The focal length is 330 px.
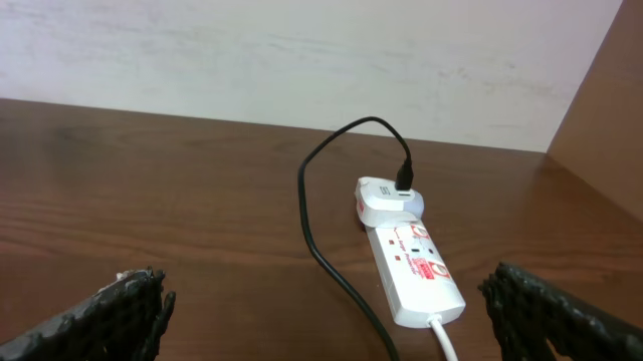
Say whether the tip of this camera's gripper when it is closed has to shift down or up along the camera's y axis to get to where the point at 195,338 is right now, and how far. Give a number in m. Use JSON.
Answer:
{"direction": "down", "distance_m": 0.084}

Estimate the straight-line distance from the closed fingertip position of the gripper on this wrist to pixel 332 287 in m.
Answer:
0.213

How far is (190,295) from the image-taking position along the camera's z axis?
0.892ft

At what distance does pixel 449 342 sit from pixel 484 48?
1.656 ft

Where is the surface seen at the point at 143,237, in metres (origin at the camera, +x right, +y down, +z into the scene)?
(-0.174, 0.058, 0.322)

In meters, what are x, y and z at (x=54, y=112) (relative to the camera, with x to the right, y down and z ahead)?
(-0.438, -0.110, 0.536)

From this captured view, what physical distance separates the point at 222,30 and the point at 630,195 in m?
0.693

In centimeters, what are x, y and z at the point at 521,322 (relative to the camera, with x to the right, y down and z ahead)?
(5.1, 3.6, 8.2)

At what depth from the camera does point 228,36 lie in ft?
1.736

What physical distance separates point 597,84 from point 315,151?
0.512 metres

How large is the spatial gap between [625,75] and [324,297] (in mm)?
607

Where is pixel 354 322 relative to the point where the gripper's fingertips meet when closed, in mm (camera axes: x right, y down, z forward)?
(30, 84, 174)

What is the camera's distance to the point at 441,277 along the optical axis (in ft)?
0.966

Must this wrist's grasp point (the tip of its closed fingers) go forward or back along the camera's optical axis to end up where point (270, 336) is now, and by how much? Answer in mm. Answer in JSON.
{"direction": "forward", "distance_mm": 155}

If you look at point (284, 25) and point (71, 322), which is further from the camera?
point (284, 25)

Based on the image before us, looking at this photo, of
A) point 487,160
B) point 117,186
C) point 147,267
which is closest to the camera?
point 147,267

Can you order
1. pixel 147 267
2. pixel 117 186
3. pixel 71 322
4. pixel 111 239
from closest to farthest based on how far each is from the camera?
pixel 71 322, pixel 147 267, pixel 111 239, pixel 117 186

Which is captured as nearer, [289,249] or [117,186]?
[289,249]

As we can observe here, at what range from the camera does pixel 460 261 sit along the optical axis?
1.166 feet

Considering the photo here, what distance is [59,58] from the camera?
21.00 inches

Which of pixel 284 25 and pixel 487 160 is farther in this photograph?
pixel 487 160

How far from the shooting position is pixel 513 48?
0.561 m

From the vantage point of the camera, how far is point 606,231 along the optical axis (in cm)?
44.2

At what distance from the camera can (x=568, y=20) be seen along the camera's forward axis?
0.541 meters

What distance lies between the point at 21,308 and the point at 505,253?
0.461 metres

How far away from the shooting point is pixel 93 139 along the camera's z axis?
1.554 feet

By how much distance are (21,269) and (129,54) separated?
1.282 ft
